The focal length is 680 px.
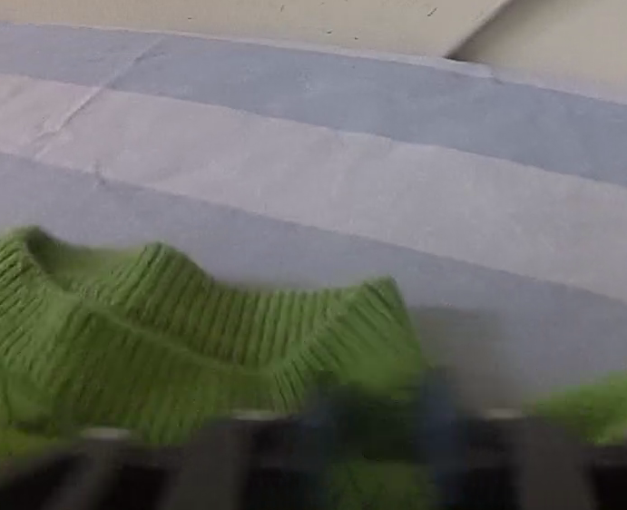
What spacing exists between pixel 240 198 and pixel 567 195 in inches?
5.58

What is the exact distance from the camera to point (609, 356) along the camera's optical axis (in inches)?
8.57

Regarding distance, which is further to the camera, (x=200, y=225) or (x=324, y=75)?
(x=324, y=75)

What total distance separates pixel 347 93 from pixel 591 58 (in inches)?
4.90

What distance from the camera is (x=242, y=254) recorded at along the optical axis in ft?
0.88

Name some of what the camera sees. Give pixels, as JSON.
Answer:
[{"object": "collar", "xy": [172, 317]}]

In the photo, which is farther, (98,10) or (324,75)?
(98,10)

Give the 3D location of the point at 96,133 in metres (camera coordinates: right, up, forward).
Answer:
(-0.115, 0.063, 0.340)

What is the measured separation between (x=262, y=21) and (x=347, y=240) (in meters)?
0.18

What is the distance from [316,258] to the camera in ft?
0.86

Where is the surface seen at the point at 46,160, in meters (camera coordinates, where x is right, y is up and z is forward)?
(-0.138, 0.048, 0.328)

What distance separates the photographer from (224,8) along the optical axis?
1.280ft

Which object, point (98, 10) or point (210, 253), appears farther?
point (98, 10)

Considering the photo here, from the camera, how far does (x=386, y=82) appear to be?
1.134 feet

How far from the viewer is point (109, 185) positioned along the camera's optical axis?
0.31 metres

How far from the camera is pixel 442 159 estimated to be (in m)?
0.30

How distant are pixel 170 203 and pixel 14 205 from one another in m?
0.08

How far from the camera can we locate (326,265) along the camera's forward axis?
10.23 inches
